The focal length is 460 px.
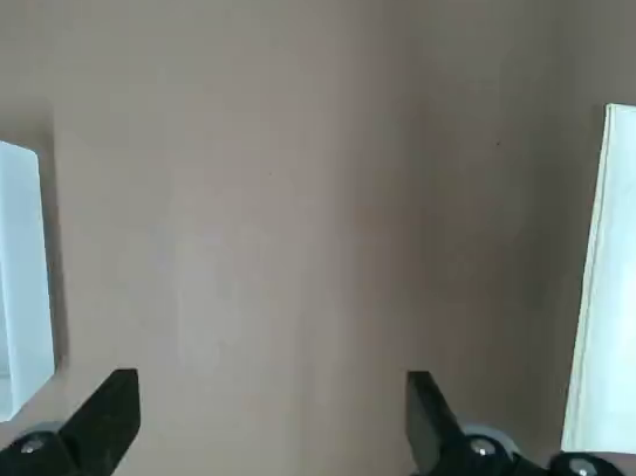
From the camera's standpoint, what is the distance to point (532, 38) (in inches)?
23.19

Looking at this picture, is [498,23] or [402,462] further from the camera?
[402,462]

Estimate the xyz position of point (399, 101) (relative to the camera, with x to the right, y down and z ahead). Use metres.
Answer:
(0.105, -0.177, 0.587)

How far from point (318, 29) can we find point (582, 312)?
51.3 cm

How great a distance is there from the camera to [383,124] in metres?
0.589

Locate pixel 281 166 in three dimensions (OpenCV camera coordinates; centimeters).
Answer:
(-4.7, -9.3, 58.7)

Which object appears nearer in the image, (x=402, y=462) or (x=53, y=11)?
(x=53, y=11)

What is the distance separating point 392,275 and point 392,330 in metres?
0.074

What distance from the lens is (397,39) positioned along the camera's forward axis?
22.84 inches

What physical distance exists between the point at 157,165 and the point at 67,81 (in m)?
0.157

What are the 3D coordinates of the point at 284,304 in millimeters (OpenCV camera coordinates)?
(-45, 88, 603)

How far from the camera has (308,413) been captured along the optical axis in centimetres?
61.8

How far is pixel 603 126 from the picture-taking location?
60.4 cm

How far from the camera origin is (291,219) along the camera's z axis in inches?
23.38

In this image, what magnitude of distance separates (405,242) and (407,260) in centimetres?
2.3

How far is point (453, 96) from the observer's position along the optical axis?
591 millimetres

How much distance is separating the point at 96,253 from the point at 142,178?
4.58 inches

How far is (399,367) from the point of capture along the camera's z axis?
0.619 meters

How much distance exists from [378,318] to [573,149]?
33.9 cm

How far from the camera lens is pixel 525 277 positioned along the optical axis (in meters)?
0.617
